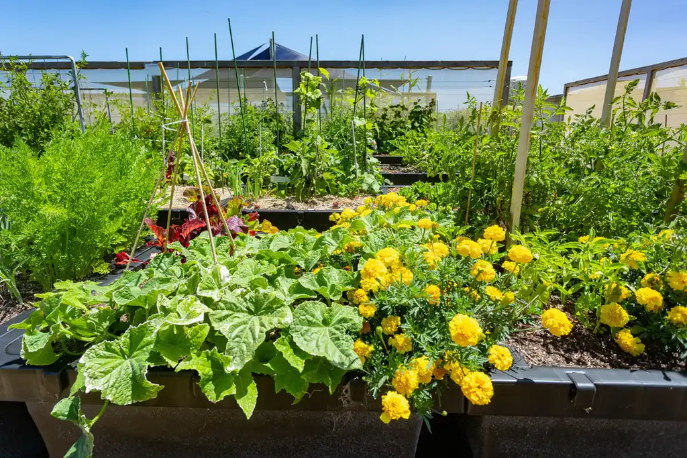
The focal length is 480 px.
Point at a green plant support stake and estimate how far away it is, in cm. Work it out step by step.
Position in the image: (239, 89)
Edges: (228, 19), (247, 151)
Size in the image = √((247 − 228)² + (151 − 19)²) = 133 px
Actual size ≈ 130.1 cm
Distance from the camera = focal length × actual size / size in the image = 480 × 130.1 / 133 = 469.5 cm
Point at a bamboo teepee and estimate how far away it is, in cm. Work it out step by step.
Position in the image: (197, 165)
Edges: (160, 62), (216, 260)
Size in the image = √((216 − 160)² + (260 − 62)²) = 206 px
Actual size ≈ 84.0 cm
Distance from the camera = focal length × actual size / size in the image = 480 × 84.0 / 206 = 195.7 cm
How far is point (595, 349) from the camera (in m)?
1.936
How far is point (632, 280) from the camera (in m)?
2.088
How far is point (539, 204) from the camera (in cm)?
243.2
